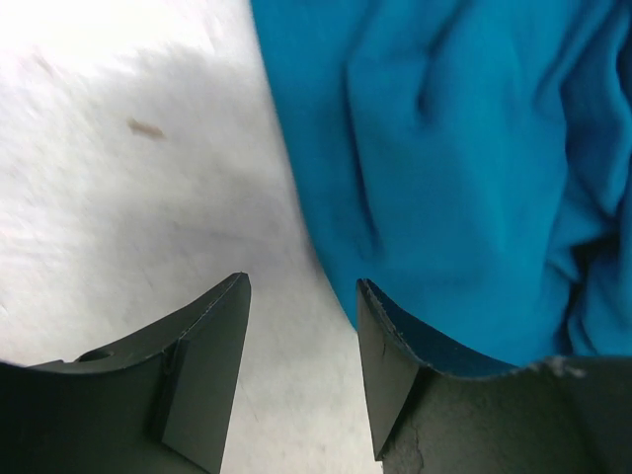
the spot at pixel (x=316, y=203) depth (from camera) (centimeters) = 17
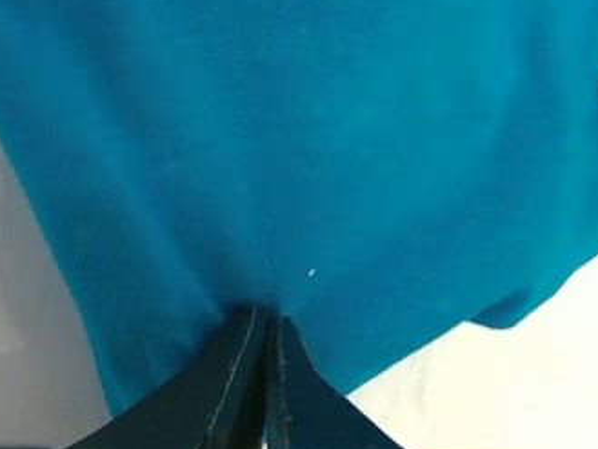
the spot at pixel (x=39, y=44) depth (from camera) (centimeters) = 11
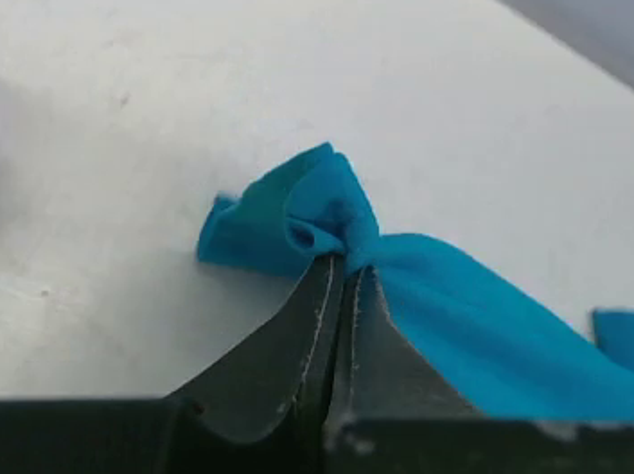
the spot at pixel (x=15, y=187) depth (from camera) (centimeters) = 48
